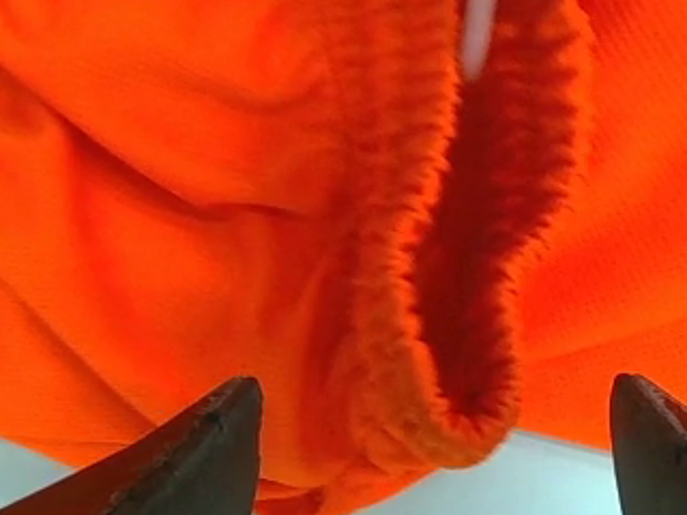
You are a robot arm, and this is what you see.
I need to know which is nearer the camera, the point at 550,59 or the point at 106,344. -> The point at 550,59 is the nearer one.
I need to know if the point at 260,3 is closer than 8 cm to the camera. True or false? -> false
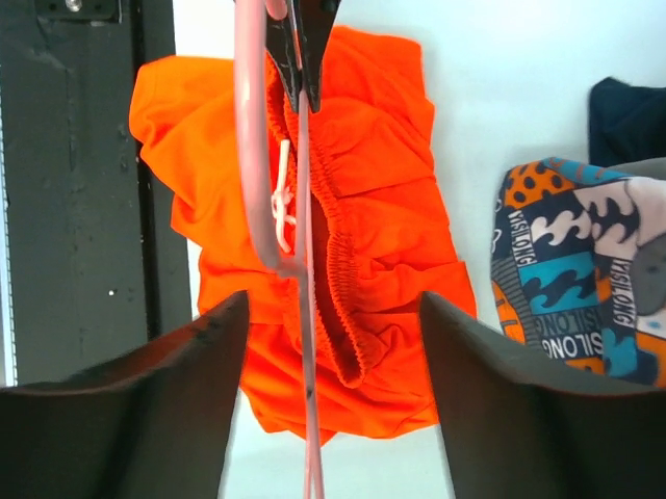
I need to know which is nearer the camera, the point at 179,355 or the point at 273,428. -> The point at 179,355 is the nearer one.
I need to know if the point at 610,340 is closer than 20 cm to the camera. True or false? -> false
